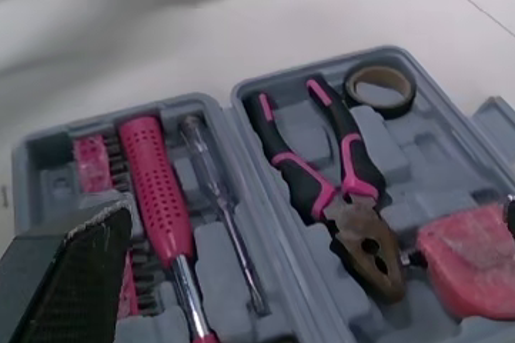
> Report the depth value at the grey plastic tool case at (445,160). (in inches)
12.0 inches
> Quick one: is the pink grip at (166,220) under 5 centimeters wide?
Yes
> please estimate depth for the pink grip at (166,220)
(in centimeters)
27.7 centimeters
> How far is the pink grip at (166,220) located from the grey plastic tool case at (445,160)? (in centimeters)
15.4 centimeters
